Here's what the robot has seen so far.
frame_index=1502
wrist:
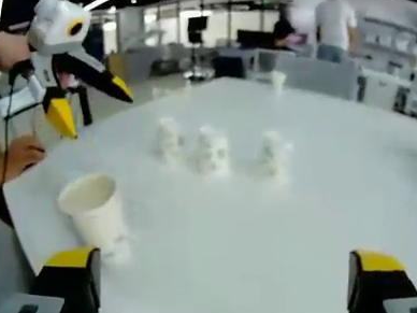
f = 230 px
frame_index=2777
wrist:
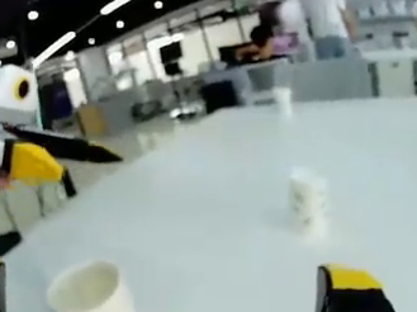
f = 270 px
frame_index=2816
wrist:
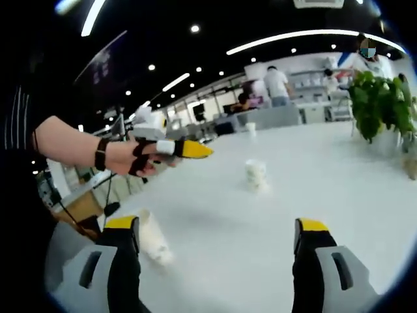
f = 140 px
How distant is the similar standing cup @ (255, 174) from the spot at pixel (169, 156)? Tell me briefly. Somewhere around 21 cm.
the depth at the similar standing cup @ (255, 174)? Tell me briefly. 34 cm.
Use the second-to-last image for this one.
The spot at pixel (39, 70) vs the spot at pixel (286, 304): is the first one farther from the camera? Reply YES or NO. YES
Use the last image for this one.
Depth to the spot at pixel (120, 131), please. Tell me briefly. The camera is 59 cm from the spot at pixel (120, 131).
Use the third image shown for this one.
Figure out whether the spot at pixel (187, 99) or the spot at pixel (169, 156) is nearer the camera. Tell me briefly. That would be the spot at pixel (169, 156).
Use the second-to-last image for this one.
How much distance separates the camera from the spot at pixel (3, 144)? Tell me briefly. Somewhere near 17 cm.
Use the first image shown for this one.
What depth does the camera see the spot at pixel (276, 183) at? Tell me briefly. Close to 39 cm.
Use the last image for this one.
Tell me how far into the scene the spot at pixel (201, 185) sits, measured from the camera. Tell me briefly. The depth is 49 cm.
